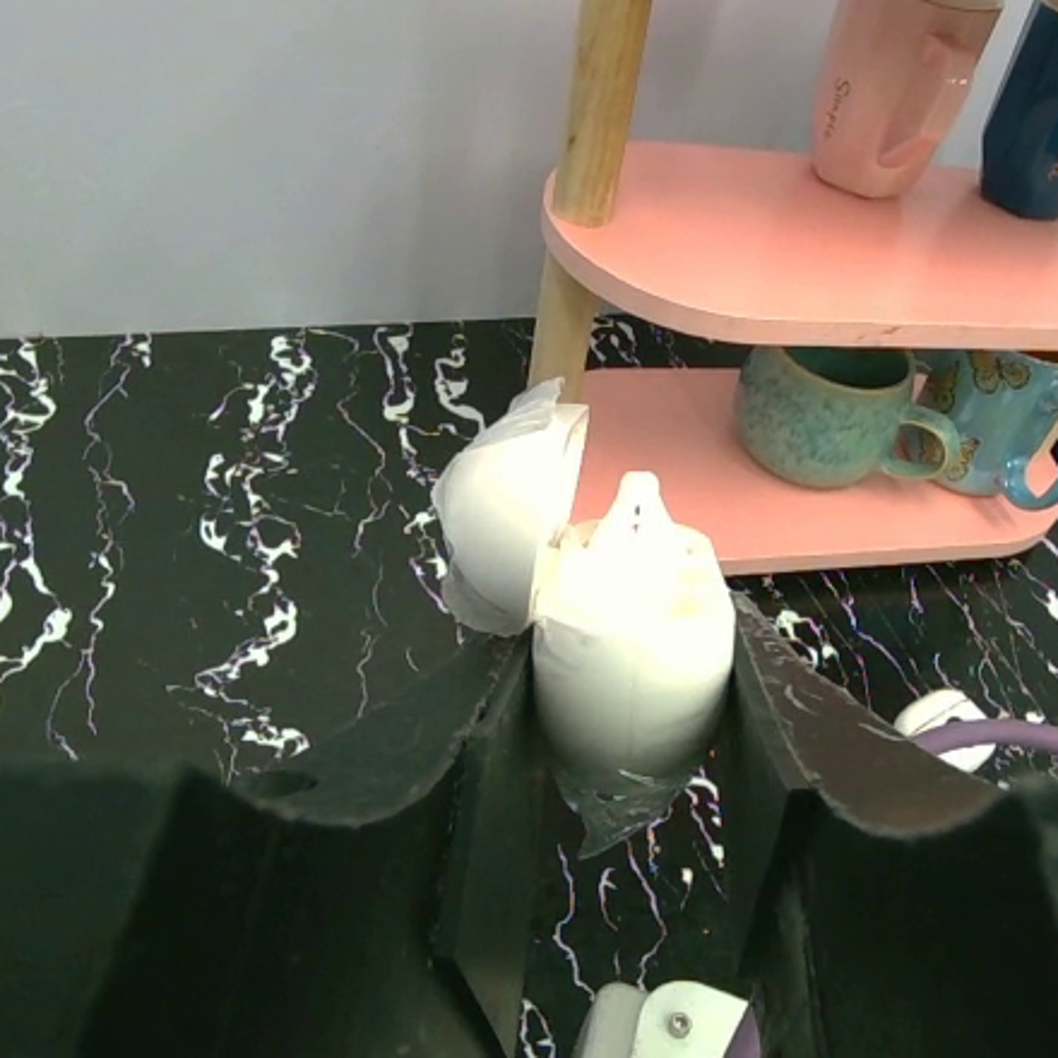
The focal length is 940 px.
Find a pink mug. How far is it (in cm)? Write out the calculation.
Location: (912, 30)
Edges: (826, 57), (963, 103)
Span in pixels = sqrt((963 - 826)^2 + (103 - 57)^2) = 145 px
Physical span: about 7.7 cm
Distance from the camera = focal length * physical span / span in pixels = 940 * 7.7 / 145 = 49.9 cm
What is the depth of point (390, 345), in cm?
67.4
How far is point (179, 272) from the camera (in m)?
0.61
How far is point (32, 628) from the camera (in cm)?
46.0
